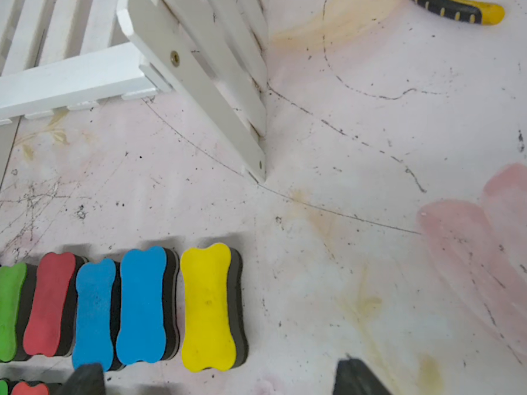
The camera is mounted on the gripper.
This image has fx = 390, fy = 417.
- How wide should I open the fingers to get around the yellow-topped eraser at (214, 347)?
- about 35mm
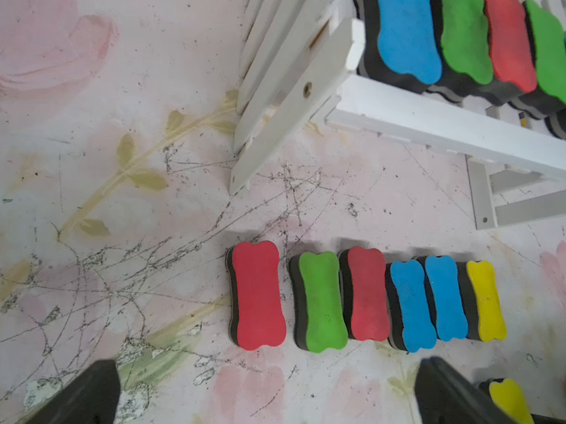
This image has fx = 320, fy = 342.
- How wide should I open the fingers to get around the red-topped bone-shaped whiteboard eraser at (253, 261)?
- about 35mm
